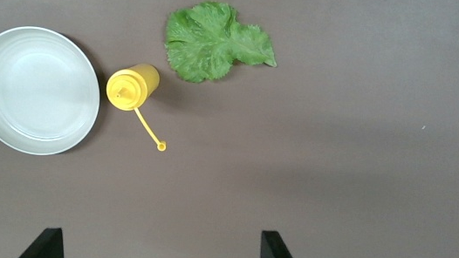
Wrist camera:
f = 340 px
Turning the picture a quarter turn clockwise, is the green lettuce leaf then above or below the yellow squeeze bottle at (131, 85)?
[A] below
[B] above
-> [A] below
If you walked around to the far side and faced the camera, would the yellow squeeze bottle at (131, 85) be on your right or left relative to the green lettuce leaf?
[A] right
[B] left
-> [A] right
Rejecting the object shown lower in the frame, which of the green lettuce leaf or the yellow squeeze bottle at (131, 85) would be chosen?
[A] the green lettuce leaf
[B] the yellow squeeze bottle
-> [A] the green lettuce leaf
